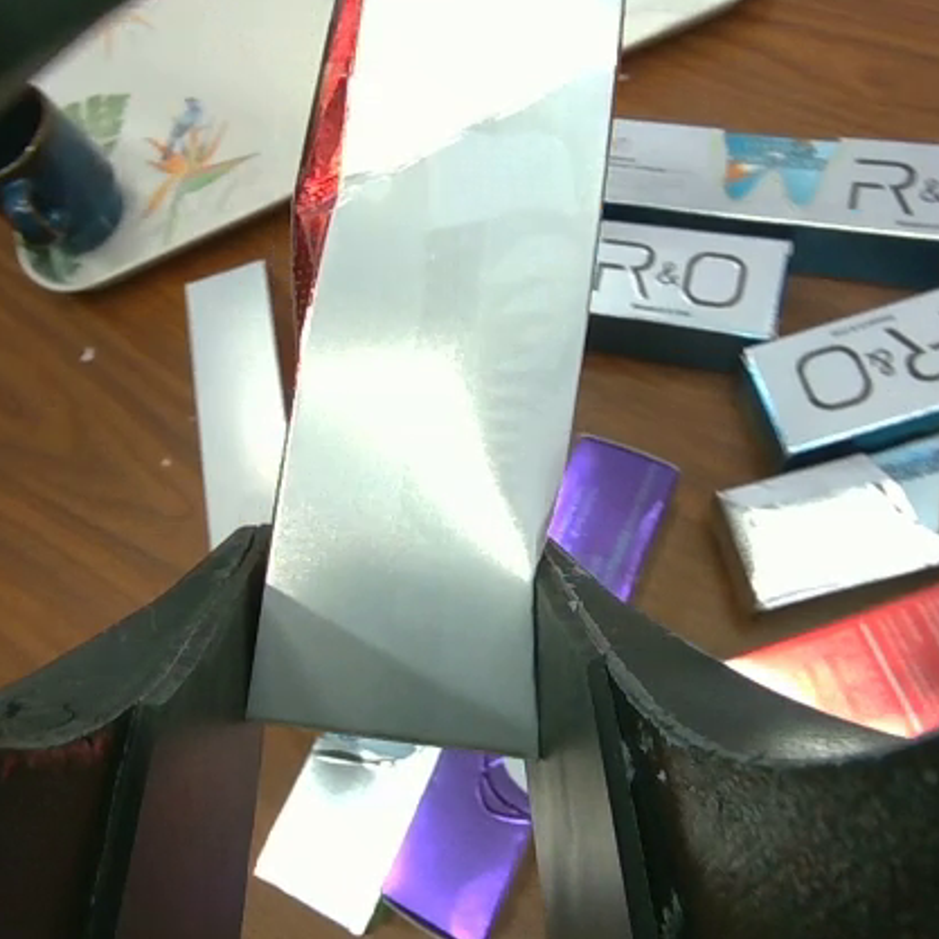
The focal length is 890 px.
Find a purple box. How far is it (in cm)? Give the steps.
Position in the image: (464, 843)
Opposite edges: (413, 823), (516, 868)
Size in the image = sqrt((516 - 413)^2 + (868 - 823)^2) = 112 px
Physical size ≈ 3.9 cm
Distance from the camera = focal length * physical size / size in the image = 890 * 3.9 / 112 = 31.0 cm
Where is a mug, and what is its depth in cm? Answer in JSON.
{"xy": [34, 167], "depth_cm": 44.2}
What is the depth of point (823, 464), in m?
0.341
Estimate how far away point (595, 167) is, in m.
0.128
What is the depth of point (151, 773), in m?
0.077
